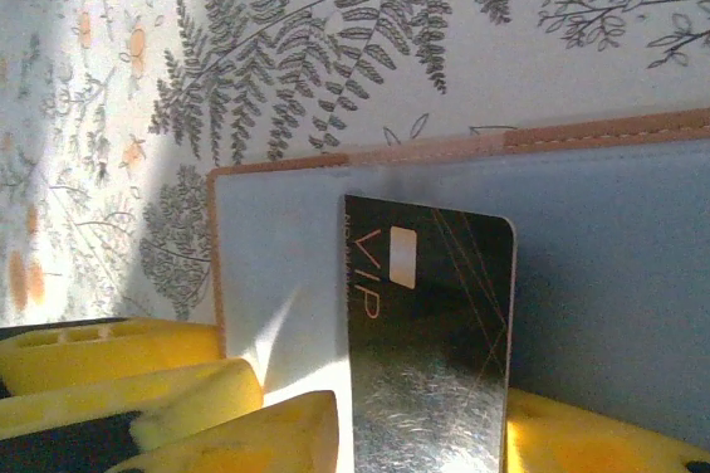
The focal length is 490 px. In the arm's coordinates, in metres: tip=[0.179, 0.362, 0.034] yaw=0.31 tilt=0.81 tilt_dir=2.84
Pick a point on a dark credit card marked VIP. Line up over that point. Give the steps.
Dark credit card marked VIP: at (429, 354)
Where the gripper would land: (415, 413)
Offset right in the image ~ 0.004 m
Offset up in the image ~ 0.012 m
Image right, in the arm's axes = (cos(yaw), sin(yaw)) = (cos(0.31), sin(0.31)) = (0.952, 0.305)
Image up, in the arm's axes = (-sin(yaw), cos(yaw)) = (-0.305, 0.952)
Move = offset right * image right + offset up * image up = 0.004 * (0.952, 0.305) + 0.012 * (-0.305, 0.952) = (0.000, 0.013) m
Goal = tip + move = (0.179, 0.362) + (0.000, 0.013) = (0.179, 0.375) m
Length of the move = sqrt(0.000**2 + 0.013**2) = 0.013 m
Lined up already (within 0.02 m)? 0.013 < 0.02, so yes
